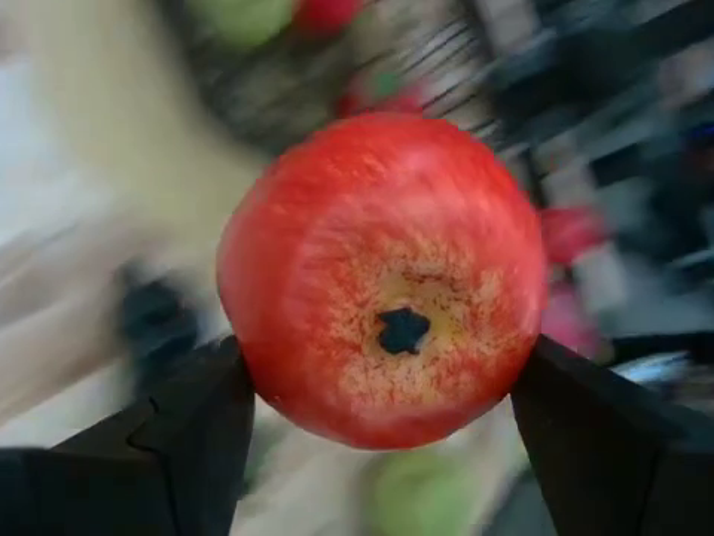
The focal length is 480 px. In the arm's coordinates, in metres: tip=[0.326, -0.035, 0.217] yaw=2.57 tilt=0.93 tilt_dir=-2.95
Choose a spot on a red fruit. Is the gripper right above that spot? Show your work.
Red fruit: at (381, 258)
Where the gripper would land: (376, 357)
Error right in the picture ~ -0.022 m
Error up in the picture ~ 0.014 m
Picture right, in the arm's axes = (cos(yaw), sin(yaw)) = (cos(2.57), sin(2.57)) = (-0.841, 0.541)
Picture up, in the arm's axes = (-sin(yaw), cos(yaw)) = (-0.541, -0.841)
Move = error right * picture right + error up * picture up = -0.022 * (-0.841, 0.541) + 0.014 * (-0.541, -0.841) = (0.011, -0.024) m
New position = tip + move = (0.326, -0.035) + (0.011, -0.024) = (0.337, -0.059) m
Length of the move = sqrt(0.011**2 + (-0.024)**2) = 0.026 m
Lined up (within 0.02 m)? 0.026 >= 0.02, so no
